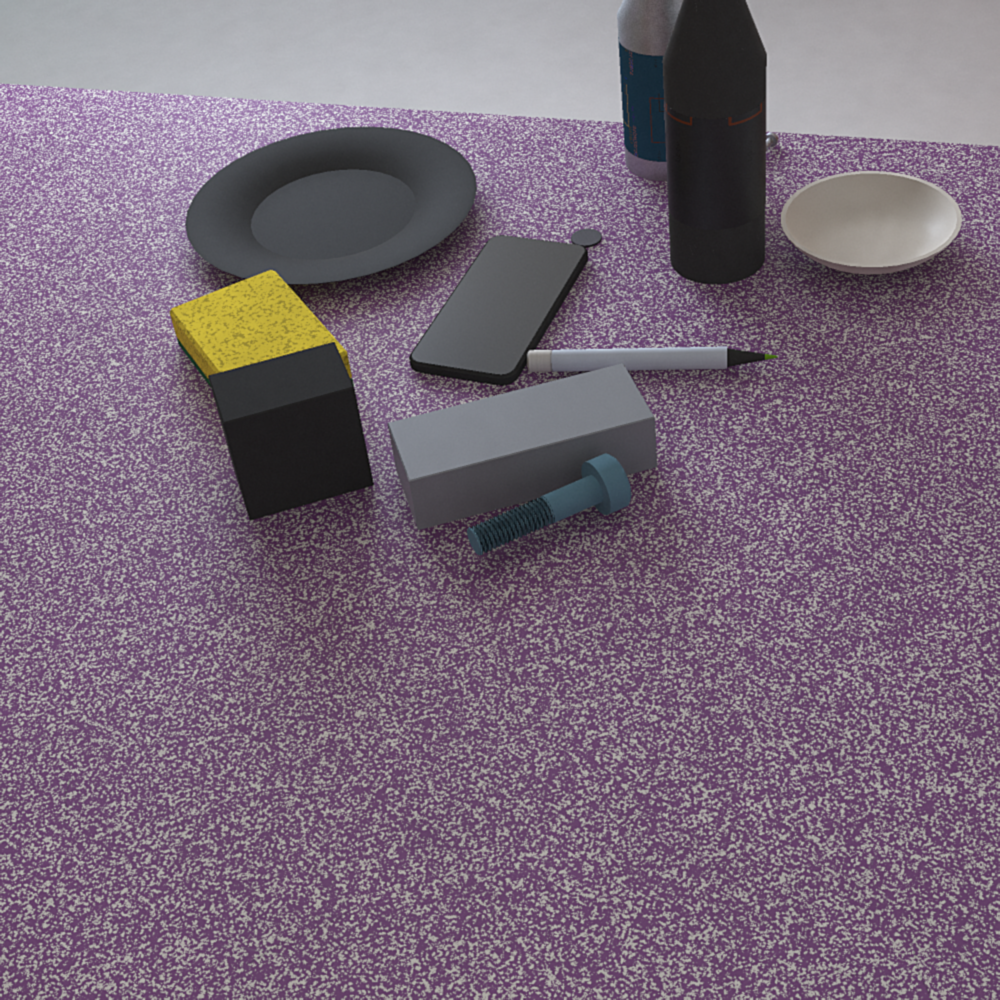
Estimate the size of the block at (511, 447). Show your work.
Actual span ≈ 13.9 cm
Endpoints: (399, 477), (650, 411)
Apparent span = √((650 − 399)² + (477 − 411)²) = 260 px
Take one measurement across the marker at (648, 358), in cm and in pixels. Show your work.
Actual span ≈ 14.5 cm
Endpoints: (527, 361), (776, 356)
Apparent span = √((776 − 527)² + (361 − 356)²) = 249 px
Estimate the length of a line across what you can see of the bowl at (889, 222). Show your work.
Actual span ≈ 10.9 cm
Endpoints: (781, 222), (961, 222)
Apparent span = 961 − 781 = 180 px
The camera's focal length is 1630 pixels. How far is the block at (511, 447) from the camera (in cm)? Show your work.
Depth = focal length × actual span ÷ apparent span = 1630 × 13.9 ÷ 260 = 87.1 cm
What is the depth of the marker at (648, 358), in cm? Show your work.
Depth = focal length × actual span ÷ apparent span = 1630 × 14.5 ÷ 249 = 94.9 cm
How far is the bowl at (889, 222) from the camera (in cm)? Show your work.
Depth = focal length × actual span ÷ apparent span = 1630 × 10.9 ÷ 180 = 98.7 cm
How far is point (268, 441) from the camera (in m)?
0.864
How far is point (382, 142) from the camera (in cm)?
116.9
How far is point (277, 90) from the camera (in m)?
3.257
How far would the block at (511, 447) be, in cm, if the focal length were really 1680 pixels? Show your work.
Depth = focal length × actual span ÷ apparent span = 1680 × 13.9 ÷ 260 = 89.8 cm
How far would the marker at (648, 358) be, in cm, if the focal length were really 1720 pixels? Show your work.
Depth = focal length × actual span ÷ apparent span = 1720 × 14.5 ÷ 249 = 100.2 cm
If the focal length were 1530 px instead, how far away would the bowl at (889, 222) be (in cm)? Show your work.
Depth = focal length × actual span ÷ apparent span = 1530 × 10.9 ÷ 180 = 92.7 cm
